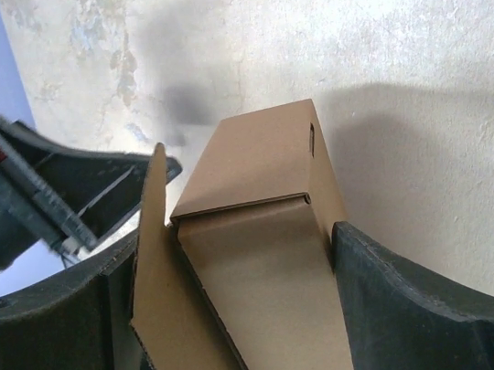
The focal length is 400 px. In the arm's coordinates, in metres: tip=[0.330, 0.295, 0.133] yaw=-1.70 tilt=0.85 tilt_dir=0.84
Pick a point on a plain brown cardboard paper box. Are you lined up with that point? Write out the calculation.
Plain brown cardboard paper box: pixel (260, 209)
Spot straight below the gripper: (245, 228)
Gap right in the image ≈ 0.014 m
Gap up in the image ≈ 0.016 m
Image right, in the arm's axes = (cos(yaw), sin(yaw)) = (cos(-1.70), sin(-1.70)) = (-0.129, -0.992)
Image up, in the arm's axes = (-sin(yaw), cos(yaw)) = (0.992, -0.129)
Move = gap right * image right + gap up * image up = 0.014 * (-0.129, -0.992) + 0.016 * (0.992, -0.129) = (0.014, -0.016) m
New position = tip + move = (0.330, 0.295) + (0.014, -0.016) = (0.344, 0.279) m
Length of the move = sqrt(0.014^2 + (-0.016)^2) = 0.021 m
Lined up (within 0.02 m)? 0.021 >= 0.02, so no
